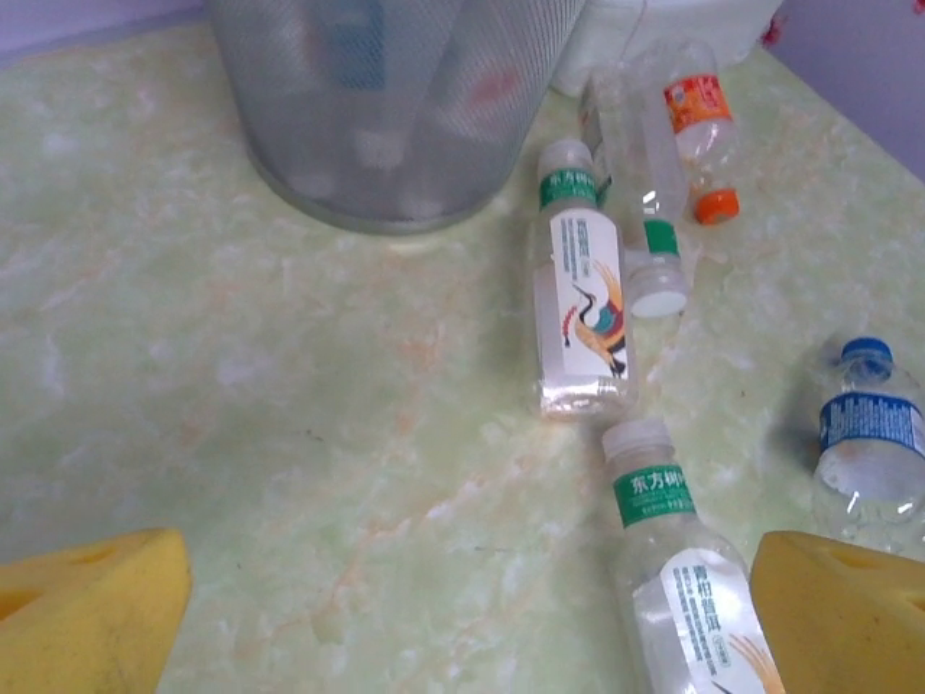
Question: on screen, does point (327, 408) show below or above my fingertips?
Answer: above

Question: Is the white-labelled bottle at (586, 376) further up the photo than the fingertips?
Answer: yes

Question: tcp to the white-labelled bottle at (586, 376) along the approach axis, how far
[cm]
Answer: 20.1

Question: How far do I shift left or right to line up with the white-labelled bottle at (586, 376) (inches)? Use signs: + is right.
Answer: 2.5

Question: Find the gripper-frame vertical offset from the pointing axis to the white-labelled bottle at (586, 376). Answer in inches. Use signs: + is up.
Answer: -3.8

